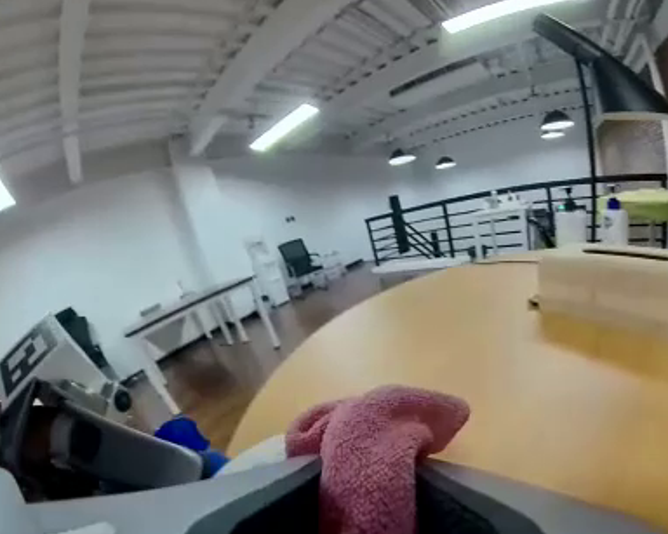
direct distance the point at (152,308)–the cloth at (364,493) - 3.42 m.
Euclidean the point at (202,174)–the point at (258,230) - 1.11 m.
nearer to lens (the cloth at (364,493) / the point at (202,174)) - The cloth at (364,493).
